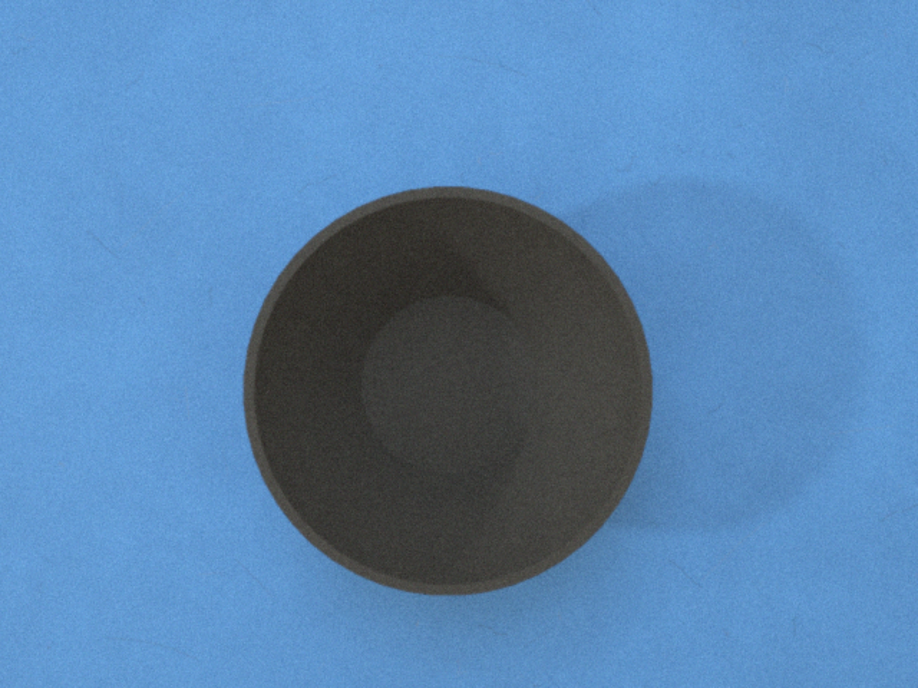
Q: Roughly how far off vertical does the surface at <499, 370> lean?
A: 90 deg.
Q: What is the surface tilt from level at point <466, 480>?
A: 53 deg.
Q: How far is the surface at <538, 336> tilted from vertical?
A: 37 deg.
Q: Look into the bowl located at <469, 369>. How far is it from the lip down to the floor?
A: 4.5 cm.
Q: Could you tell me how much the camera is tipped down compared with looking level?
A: 89 deg.
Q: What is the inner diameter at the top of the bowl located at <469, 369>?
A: 11.7 cm.
